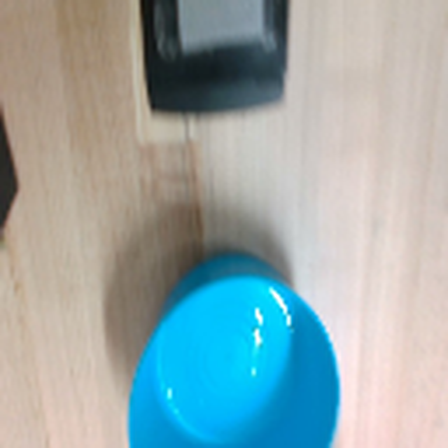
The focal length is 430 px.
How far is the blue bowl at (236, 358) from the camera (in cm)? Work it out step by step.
Actual span ~ 10.8 cm
Opposite edges: (145, 351), (334, 351)
Span in the image = 334 - 145 = 189 px
Distance from the camera = focal length * actual span / span in the image = 430 * 10.8 / 189 = 24.6 cm
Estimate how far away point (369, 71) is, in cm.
23.5
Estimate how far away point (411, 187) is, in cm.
25.6
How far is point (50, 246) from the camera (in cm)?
24.0
